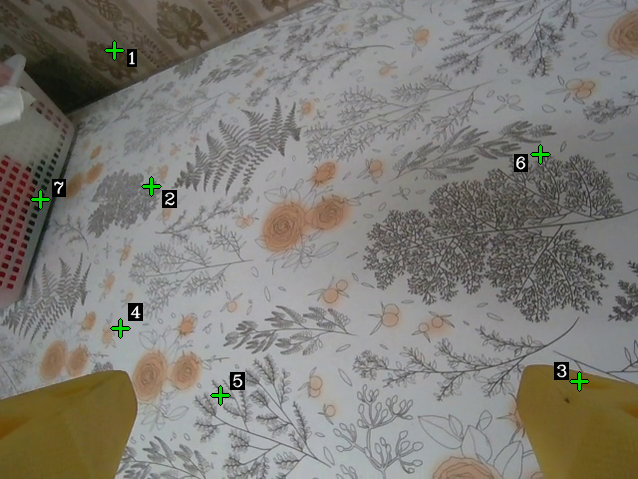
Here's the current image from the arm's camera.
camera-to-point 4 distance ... 0.370 m
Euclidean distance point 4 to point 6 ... 0.382 m
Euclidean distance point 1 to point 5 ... 0.513 m
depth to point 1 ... 0.548 m
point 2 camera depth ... 0.434 m
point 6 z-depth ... 0.249 m
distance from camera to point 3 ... 0.080 m
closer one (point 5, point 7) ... point 5
